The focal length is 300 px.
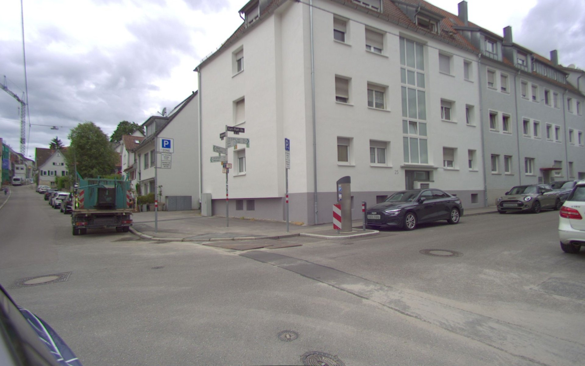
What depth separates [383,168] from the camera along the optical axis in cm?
1497

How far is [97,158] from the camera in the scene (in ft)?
154

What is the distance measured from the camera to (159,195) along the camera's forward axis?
1031 inches

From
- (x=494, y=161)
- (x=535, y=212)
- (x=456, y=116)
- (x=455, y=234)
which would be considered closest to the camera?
(x=455, y=234)

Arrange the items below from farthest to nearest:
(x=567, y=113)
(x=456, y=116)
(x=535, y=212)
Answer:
1. (x=567, y=113)
2. (x=456, y=116)
3. (x=535, y=212)

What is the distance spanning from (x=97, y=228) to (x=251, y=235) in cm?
615

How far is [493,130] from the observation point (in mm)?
20949

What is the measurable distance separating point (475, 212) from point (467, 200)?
99.8 inches

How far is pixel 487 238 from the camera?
8.31m

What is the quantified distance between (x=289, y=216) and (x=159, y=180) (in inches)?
664

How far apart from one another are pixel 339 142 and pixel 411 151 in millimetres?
5006

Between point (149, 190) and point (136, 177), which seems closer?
point (149, 190)

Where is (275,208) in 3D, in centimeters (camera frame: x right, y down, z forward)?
(-58, 124, 1441)

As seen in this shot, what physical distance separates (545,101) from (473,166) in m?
12.9

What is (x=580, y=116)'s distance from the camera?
28580 millimetres

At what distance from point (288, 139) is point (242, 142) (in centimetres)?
206

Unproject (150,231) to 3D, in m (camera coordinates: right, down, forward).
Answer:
(-6.05, 2.13, 13.38)

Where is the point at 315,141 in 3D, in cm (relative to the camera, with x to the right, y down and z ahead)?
(118, -168, 1303)

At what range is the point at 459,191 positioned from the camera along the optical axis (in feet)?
59.0

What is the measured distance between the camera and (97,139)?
46864 millimetres

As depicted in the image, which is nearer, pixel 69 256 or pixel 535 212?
pixel 69 256

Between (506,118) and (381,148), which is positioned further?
(506,118)

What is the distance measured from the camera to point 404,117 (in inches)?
645
